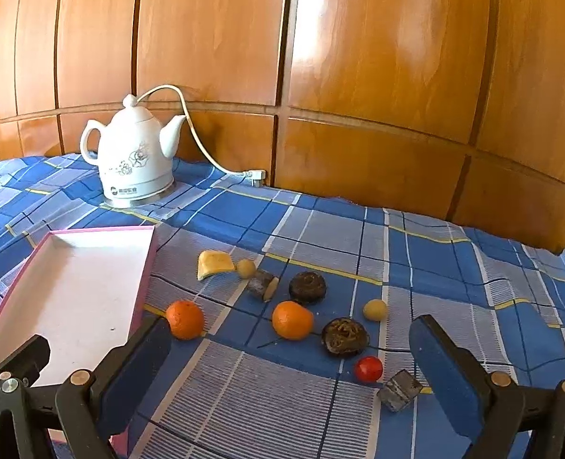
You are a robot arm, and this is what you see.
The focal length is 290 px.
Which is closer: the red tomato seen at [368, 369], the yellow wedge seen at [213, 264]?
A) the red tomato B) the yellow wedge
A)
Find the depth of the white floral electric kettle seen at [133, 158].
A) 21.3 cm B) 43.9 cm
B)
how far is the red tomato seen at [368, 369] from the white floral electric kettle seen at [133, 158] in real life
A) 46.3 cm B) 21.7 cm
A)
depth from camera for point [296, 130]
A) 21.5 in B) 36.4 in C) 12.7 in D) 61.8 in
A)
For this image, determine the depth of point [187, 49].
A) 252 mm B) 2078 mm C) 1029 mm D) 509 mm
D)
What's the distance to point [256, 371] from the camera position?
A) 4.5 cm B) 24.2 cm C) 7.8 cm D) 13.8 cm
B)
